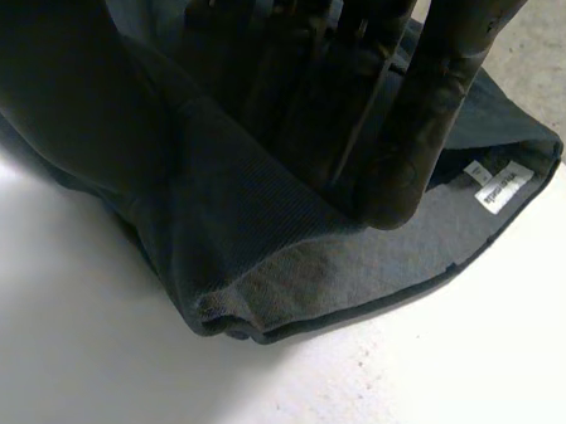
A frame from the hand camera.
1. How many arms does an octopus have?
Eight
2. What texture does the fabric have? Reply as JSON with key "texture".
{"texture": "fine ribbed lines"}
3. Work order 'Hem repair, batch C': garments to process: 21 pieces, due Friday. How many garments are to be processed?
21 pieces
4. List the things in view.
Dark garment, sewn-in tags, black gripper fingers, white surface
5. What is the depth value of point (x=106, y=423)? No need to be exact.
Somewhere near 112 millimeters.
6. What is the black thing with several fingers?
It is a robotic hand or gripper.
